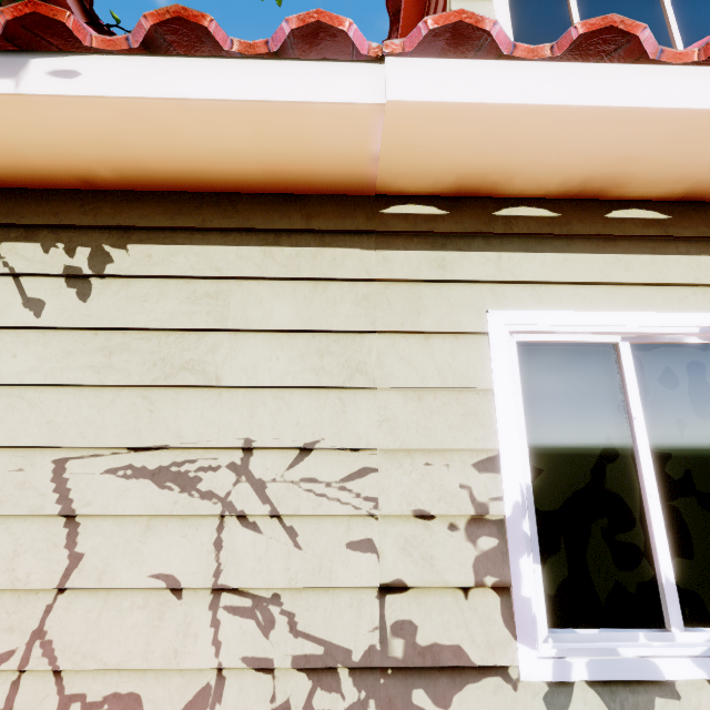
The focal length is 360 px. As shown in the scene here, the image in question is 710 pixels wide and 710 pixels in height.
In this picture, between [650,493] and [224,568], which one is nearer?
[224,568]

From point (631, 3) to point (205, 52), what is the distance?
2.56 m

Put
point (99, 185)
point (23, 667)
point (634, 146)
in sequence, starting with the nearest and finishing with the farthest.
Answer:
point (23, 667), point (634, 146), point (99, 185)

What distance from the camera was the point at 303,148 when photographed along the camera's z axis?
147 cm

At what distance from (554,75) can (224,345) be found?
1651 mm

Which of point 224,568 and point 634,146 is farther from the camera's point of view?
point 634,146

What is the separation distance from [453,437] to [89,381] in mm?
1528

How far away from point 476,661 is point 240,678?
0.84 m

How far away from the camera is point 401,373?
1.52m

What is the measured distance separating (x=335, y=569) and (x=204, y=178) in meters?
1.77

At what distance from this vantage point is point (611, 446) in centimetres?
153

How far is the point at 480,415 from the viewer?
4.90 feet

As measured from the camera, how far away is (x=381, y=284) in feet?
5.36

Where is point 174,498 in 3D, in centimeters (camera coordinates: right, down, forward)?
(-70, 56, 138)

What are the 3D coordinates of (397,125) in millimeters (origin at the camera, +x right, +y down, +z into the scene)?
(164, -882, 1367)

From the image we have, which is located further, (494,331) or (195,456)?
(494,331)

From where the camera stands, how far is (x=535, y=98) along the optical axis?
128 centimetres

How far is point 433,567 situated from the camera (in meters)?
1.34

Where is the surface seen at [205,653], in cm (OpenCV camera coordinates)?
(-53, 106, 126)

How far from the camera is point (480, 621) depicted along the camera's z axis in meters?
1.31

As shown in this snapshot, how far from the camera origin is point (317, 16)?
1277 mm

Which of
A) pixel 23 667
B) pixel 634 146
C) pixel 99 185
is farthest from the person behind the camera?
pixel 99 185

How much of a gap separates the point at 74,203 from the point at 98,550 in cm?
154
